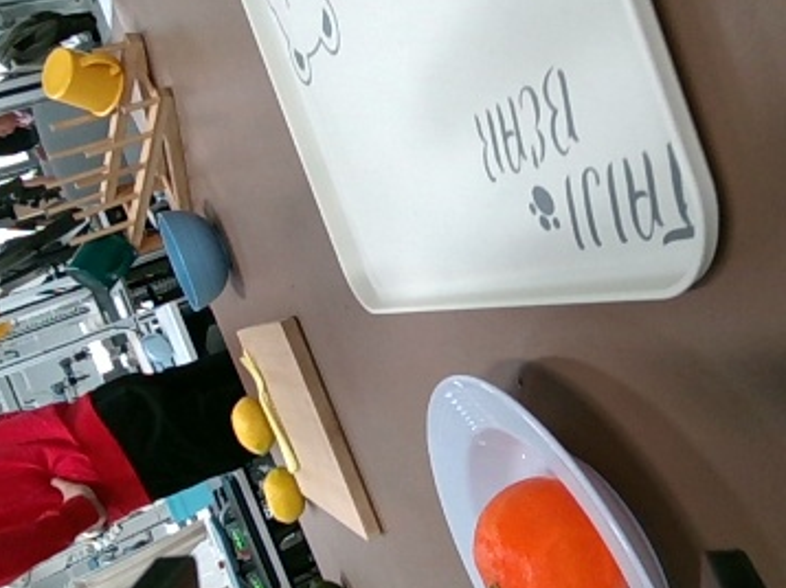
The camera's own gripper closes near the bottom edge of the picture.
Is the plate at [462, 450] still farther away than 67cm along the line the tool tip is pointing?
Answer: No
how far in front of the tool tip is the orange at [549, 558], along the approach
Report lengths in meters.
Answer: Around 0.191m
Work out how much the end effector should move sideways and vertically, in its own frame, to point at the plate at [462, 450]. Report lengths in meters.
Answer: Left by 0.012m, down by 0.078m
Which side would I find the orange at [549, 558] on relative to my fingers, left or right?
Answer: Right
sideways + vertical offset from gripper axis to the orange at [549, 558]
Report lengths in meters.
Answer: Right by 0.030m, down by 0.093m
